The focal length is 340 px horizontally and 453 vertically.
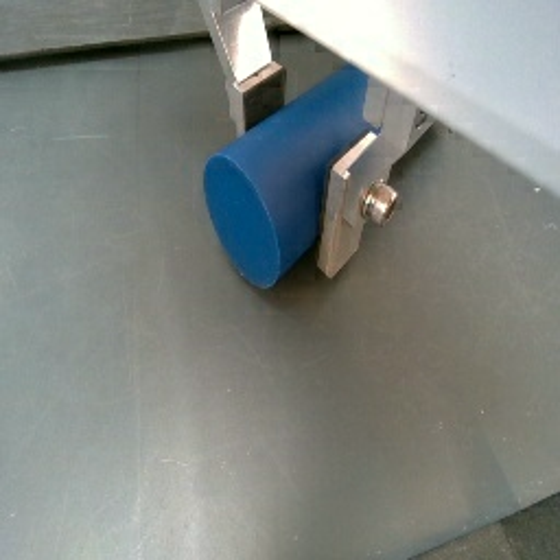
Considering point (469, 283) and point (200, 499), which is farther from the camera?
point (469, 283)

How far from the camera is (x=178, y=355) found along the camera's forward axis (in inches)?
4.94

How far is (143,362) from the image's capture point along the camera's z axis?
0.124 m

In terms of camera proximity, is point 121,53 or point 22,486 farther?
point 121,53

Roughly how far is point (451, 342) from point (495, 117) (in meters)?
0.086

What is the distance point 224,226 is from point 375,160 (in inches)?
2.34

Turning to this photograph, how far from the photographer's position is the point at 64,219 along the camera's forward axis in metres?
0.158

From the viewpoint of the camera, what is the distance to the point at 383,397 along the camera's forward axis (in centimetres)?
11.9

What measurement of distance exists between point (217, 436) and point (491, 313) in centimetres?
11.2

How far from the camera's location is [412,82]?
6.9cm

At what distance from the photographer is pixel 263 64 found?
5.40 inches

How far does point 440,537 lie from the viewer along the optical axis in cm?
9.9

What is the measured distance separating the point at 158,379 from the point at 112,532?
0.037 m

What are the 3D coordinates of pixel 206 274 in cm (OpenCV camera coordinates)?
(-2.8, -0.3, 14.4)

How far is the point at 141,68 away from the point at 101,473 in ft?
0.643

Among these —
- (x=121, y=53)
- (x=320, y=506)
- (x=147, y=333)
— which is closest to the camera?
(x=320, y=506)

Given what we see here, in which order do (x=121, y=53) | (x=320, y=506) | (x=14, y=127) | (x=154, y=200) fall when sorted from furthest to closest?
(x=121, y=53), (x=14, y=127), (x=154, y=200), (x=320, y=506)

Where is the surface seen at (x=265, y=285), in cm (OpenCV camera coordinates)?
(-0.3, 0.1, 13.2)

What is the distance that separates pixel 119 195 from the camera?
0.166m

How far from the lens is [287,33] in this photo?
25.3 cm

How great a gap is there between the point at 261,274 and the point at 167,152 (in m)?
0.090

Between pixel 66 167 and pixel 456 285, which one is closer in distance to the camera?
pixel 456 285

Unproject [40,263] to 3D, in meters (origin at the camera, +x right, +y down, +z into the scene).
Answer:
(-0.100, -0.006, 0.145)
